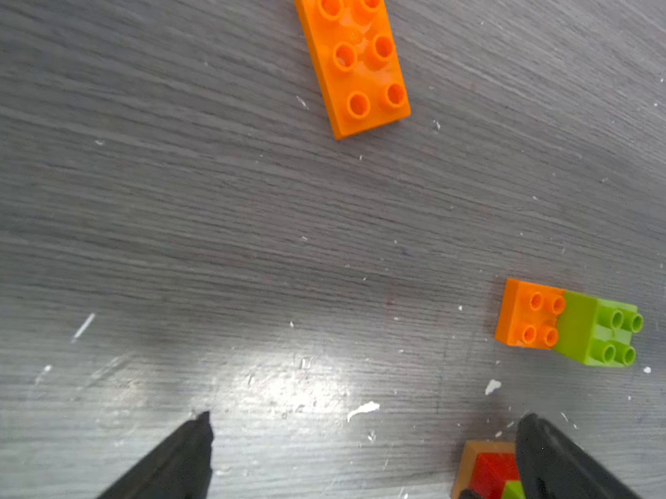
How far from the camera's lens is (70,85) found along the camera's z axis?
109mm

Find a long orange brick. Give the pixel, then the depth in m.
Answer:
(350,51), 0.119 m

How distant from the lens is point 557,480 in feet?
0.241

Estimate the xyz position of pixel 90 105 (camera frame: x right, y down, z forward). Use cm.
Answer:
(-7.6, -4.3, 11.1)

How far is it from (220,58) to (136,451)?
13.6 cm

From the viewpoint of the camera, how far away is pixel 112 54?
0.112 m

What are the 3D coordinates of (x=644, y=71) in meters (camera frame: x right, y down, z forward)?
(0.186, -0.100, 0.184)

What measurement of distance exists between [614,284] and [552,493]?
6.86 inches

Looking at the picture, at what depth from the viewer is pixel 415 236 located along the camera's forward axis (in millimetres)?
150

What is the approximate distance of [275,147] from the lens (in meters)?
0.129

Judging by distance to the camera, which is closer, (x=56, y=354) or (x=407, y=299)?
(x=56, y=354)

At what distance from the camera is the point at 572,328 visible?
160 millimetres

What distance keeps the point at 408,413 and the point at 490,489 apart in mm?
48

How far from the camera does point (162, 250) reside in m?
0.121

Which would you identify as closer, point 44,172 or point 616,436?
point 44,172

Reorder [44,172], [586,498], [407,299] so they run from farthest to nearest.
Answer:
[407,299], [44,172], [586,498]

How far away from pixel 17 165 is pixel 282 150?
0.080m

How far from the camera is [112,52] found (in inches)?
4.39
